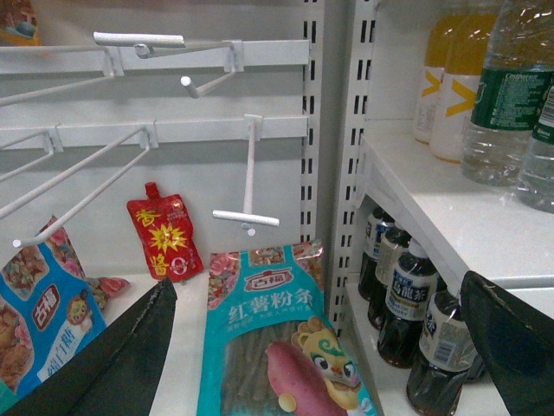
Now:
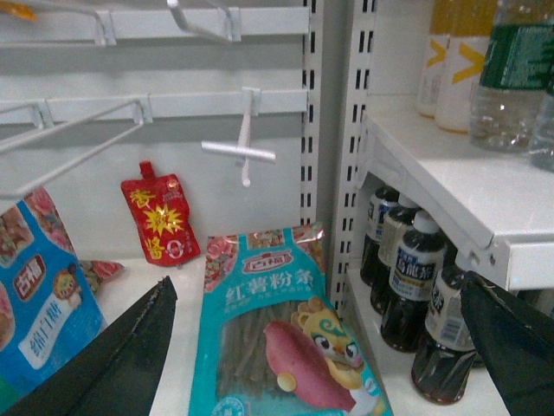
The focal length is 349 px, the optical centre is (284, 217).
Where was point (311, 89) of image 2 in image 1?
[311, 114]
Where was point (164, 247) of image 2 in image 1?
[168, 264]
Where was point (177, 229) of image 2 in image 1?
[180, 246]
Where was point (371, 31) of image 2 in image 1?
[369, 60]
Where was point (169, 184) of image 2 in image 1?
[173, 203]
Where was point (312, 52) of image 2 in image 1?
[312, 79]
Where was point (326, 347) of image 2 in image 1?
[325, 367]
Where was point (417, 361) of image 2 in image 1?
[412, 378]
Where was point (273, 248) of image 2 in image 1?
[273, 265]
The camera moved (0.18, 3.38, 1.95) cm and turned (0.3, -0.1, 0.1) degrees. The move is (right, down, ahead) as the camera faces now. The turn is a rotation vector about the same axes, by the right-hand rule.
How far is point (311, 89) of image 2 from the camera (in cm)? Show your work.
In image 1: (311, 114)
Lens distortion: small
Without the rotation = (311, 114) rotated by (-0.3, 0.1, -0.1) degrees = (311, 116)
Parallax in y = 116 - 89 = 27 px
Pixels from centre = 116 - 217 = -101 px
Depth = (focal length · move down - pixels from centre · move ahead) / parallax = (349 · 3.38 - (-101) · 1.95) / 27 = (1179.62 - (-196.95)) / 27 = 1376.57 / 27 = 51.0 cm
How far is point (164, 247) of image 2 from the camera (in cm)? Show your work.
In image 1: (168, 264)
Lens distortion: small
Without the rotation = (168, 264) rotated by (-0.3, 0.1, -0.1) degrees = (169, 266)
Parallax in y = 266 - 247 = 19 px
Pixels from centre = 266 - 217 = 49 px
Depth = (focal length · move down - pixels from centre · move ahead) / parallax = (349 · 3.38 - 49 · 1.95) / 19 = (1179.62 - 95.55) / 19 = 1084.07 / 19 = 57.1 cm
